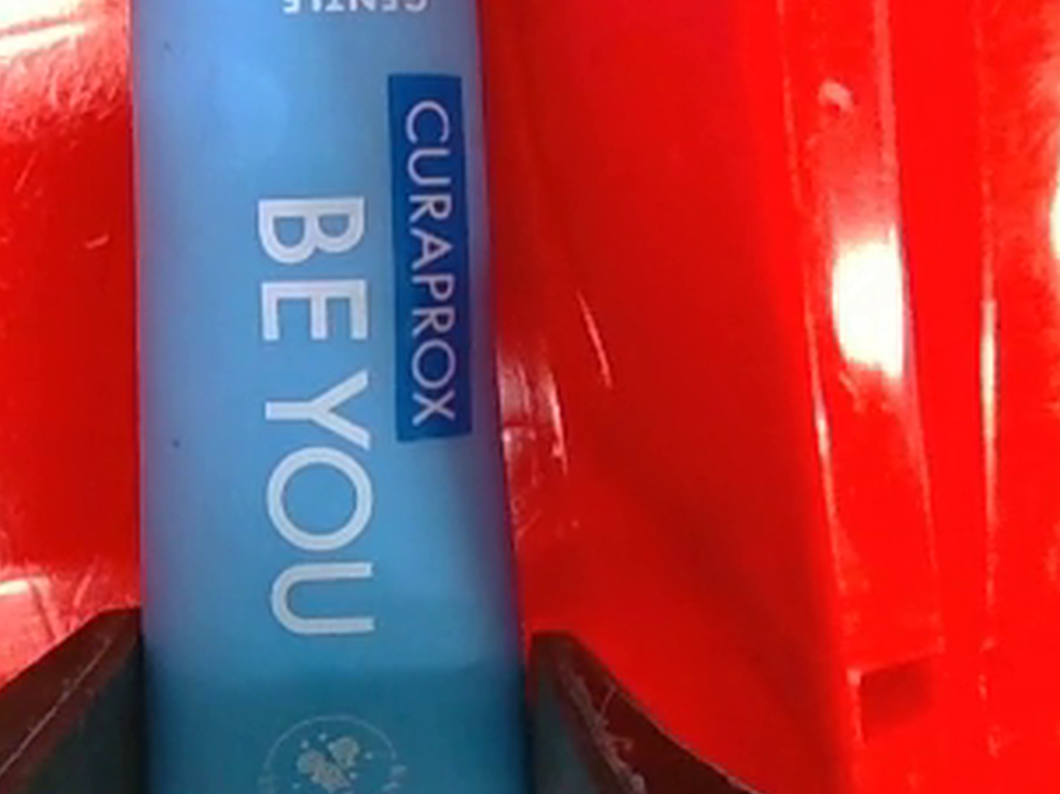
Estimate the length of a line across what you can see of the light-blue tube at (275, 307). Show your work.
Actual size ≈ 3.2 cm
Opposite edges: (143, 309), (489, 306)
Apparent size = √((489 - 143)² + (309 - 306)²) = 346 px
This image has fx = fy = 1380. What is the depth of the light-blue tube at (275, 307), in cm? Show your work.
Depth = focal length × actual size / apparent size = 1380 × 3.2 / 346 = 12.8 cm
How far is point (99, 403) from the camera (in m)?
0.167
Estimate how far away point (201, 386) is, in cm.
12.6
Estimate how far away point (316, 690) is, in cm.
12.9
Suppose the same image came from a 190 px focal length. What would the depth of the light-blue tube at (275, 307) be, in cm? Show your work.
Depth = focal length × actual size / apparent size = 190 × 3.2 / 346 = 1.8 cm
